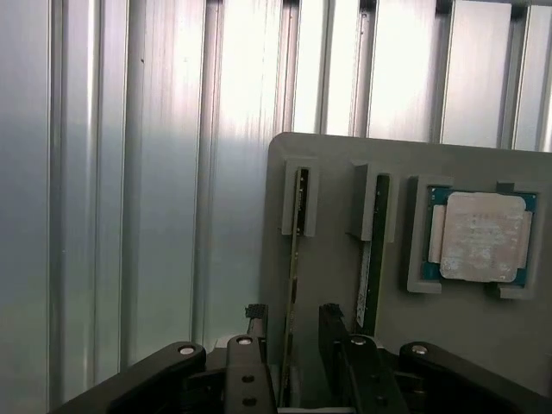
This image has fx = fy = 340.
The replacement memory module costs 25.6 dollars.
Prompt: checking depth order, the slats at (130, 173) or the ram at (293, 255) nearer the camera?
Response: The ram.

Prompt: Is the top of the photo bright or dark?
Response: Bright

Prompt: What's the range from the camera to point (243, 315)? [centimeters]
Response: 18.5 centimetres.

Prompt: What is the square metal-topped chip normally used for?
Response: Processing data in a computer

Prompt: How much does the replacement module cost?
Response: 25.6 dollars

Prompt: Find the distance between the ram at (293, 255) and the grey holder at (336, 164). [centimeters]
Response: 5.3 centimetres.

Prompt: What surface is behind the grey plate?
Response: Ridged silver metal

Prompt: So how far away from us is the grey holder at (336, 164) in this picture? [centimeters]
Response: 17.5 centimetres.

